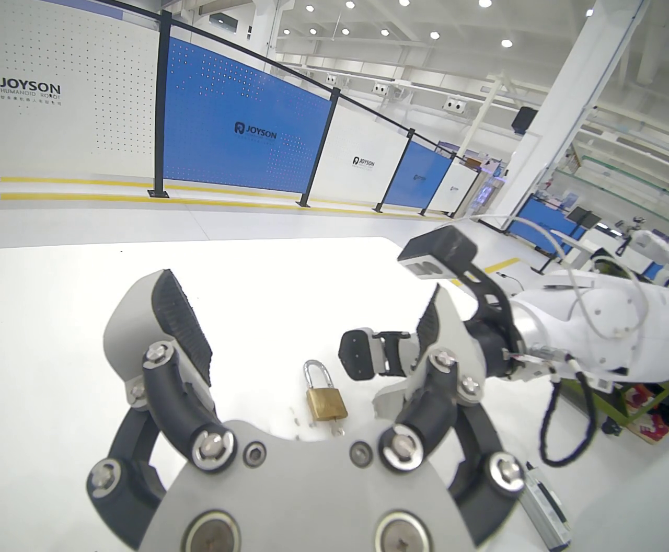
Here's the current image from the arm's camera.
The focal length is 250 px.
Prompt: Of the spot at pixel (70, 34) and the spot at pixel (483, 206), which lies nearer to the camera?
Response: The spot at pixel (70, 34)

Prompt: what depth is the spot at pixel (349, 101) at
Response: About 2.4 metres

